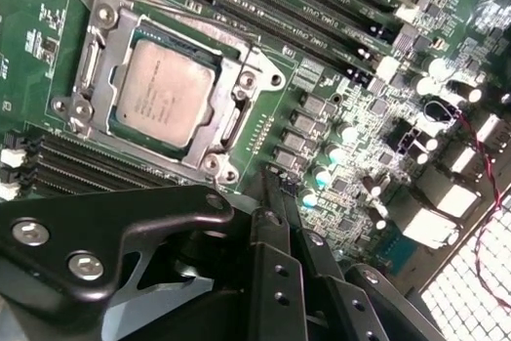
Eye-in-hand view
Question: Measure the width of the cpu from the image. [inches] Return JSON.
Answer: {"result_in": 1.5}

